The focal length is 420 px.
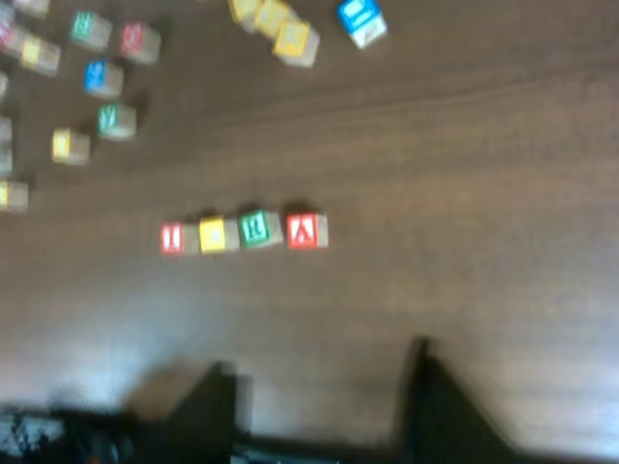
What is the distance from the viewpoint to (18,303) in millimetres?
600

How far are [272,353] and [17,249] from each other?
43.4 cm

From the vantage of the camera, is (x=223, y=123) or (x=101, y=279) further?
(x=101, y=279)

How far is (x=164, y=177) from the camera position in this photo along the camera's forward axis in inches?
19.69

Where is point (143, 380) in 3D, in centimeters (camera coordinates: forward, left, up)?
(50.9, 20.4, -18.4)

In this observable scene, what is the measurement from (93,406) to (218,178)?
0.401 metres

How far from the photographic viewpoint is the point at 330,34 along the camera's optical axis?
42.2 centimetres

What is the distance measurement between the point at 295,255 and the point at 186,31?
30.0 cm

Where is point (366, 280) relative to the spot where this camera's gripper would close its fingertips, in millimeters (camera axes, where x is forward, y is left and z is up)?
(312, -58, -12)

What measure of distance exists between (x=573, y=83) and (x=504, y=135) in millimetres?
64

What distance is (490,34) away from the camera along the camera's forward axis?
1.204 ft

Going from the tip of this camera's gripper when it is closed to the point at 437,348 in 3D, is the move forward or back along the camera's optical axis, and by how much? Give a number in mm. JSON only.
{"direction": "forward", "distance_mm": 287}

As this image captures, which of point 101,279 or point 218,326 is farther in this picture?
point 101,279

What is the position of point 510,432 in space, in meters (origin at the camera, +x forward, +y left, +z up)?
(0.360, -0.172, -0.172)

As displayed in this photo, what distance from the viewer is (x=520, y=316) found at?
0.356m

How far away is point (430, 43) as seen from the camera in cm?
38.6

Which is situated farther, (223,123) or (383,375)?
(223,123)

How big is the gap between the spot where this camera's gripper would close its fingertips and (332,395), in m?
0.350

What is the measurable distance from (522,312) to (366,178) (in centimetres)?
18.0

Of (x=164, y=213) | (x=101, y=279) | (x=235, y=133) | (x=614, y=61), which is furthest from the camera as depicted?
(x=101, y=279)

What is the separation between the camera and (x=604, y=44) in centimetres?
33.6

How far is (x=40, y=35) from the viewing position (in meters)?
0.589

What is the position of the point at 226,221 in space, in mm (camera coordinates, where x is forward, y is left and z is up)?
(451, 90, 12)

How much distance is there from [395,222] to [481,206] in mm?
76

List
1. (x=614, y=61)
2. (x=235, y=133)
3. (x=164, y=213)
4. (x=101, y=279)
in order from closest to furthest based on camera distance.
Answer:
(x=614, y=61), (x=235, y=133), (x=164, y=213), (x=101, y=279)

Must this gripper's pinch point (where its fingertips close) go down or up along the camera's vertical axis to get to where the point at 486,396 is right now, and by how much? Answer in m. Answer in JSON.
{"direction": "down", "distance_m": 0.108}

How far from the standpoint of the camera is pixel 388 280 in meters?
0.399
